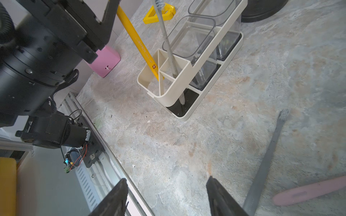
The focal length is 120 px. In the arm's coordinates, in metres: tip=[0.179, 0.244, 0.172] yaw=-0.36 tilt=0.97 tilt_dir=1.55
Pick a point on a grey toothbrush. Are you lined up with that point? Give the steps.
Grey toothbrush: pixel (168, 46)
Where the gripper would land if lowered vertically: (205, 178)
Error right in the picture ~ -0.012 m
Error up in the picture ~ 0.180 m
Picture right, in the arm's axes = (cos(yaw), sin(yaw)) = (cos(-0.36), sin(-0.36)) = (0.936, -0.352)
Picture up, in the arm's axes = (-sin(yaw), cos(yaw)) = (0.352, 0.936)
Move = error right * picture right + error up * picture up = -0.012 * (0.936, -0.352) + 0.180 * (0.352, 0.936) = (0.052, 0.173) m
Target = tip + move = (0.179, 0.244) + (0.052, 0.173) = (0.231, 0.417) m
Length of the move = sqrt(0.052**2 + 0.173**2) = 0.181 m
Lined up (within 0.02 m)? 0.181 >= 0.02, so no
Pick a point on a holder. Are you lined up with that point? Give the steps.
Holder: pixel (187, 80)
Where the gripper would land if lowered vertically: (205, 178)
Error right in the picture ~ 0.004 m
Error up in the picture ~ 0.139 m
Picture right, in the arm's axes = (cos(yaw), sin(yaw)) = (cos(-0.36), sin(-0.36)) = (0.936, -0.352)
Picture up, in the arm's axes = (-sin(yaw), cos(yaw)) = (0.352, 0.936)
Move = error right * picture right + error up * picture up = 0.004 * (0.936, -0.352) + 0.139 * (0.352, 0.936) = (0.053, 0.129) m
Target = tip + move = (0.179, 0.244) + (0.053, 0.129) = (0.232, 0.373) m
Length of the move = sqrt(0.053**2 + 0.129**2) = 0.139 m
Lined up (within 0.02 m)? 0.139 >= 0.02, so no
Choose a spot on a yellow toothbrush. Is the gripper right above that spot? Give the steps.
Yellow toothbrush: pixel (138, 43)
Where the gripper would land if lowered vertically: (205, 178)
Error right in the picture ~ -0.055 m
Error up in the picture ~ 0.186 m
Picture right, in the arm's axes = (cos(yaw), sin(yaw)) = (cos(-0.36), sin(-0.36)) = (0.936, -0.352)
Picture up, in the arm's axes = (-sin(yaw), cos(yaw)) = (0.352, 0.936)
Move = error right * picture right + error up * picture up = -0.055 * (0.936, -0.352) + 0.186 * (0.352, 0.936) = (0.014, 0.193) m
Target = tip + move = (0.179, 0.244) + (0.014, 0.193) = (0.193, 0.437) m
Length of the move = sqrt(0.014**2 + 0.193**2) = 0.194 m
Lined up (within 0.02 m)? 0.194 >= 0.02, so no
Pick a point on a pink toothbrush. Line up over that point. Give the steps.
Pink toothbrush: pixel (308, 190)
Where the gripper would land if lowered vertically: (205, 178)
Error right in the picture ~ 0.139 m
Error up in the picture ~ -0.011 m
Picture right, in the arm's axes = (cos(yaw), sin(yaw)) = (cos(-0.36), sin(-0.36)) = (0.936, -0.352)
Picture up, in the arm's axes = (-sin(yaw), cos(yaw)) = (0.352, 0.936)
Move = error right * picture right + error up * picture up = 0.139 * (0.936, -0.352) + (-0.011) * (0.352, 0.936) = (0.126, -0.059) m
Target = tip + move = (0.179, 0.244) + (0.126, -0.059) = (0.305, 0.185) m
Length of the move = sqrt(0.126**2 + (-0.059)**2) = 0.139 m
Lined up already (within 0.02 m)? 0.139 >= 0.02, so no
